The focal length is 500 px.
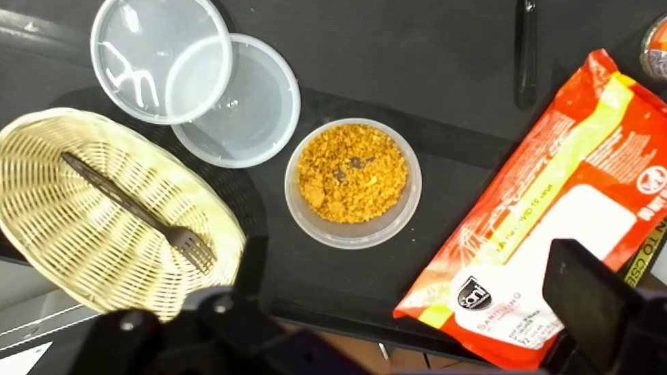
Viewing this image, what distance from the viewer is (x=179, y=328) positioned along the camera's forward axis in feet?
0.362

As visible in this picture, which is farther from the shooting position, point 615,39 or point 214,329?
point 615,39

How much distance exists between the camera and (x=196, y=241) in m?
0.488

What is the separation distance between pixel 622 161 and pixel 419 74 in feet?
0.593

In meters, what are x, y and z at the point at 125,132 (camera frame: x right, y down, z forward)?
(-0.167, -0.044, 0.399)

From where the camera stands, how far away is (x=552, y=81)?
450 mm

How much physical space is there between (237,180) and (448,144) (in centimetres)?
20.0

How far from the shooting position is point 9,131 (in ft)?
1.296

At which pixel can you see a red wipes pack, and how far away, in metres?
(529, 228), 0.437 metres

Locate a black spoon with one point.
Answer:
(526, 29)

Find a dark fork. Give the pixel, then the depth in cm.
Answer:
(125, 202), 46.7 cm

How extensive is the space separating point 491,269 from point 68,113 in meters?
0.380

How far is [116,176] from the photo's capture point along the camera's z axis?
467 millimetres

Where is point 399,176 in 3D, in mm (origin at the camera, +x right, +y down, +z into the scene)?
(60, -10, 458)

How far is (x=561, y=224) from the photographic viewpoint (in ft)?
1.428

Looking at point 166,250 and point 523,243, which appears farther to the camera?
point 166,250

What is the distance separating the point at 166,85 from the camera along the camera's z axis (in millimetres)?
440

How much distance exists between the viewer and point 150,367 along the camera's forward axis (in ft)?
0.320

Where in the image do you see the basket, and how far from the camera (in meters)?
(84, 235), 0.474 meters

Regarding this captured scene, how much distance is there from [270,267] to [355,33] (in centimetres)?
24.0
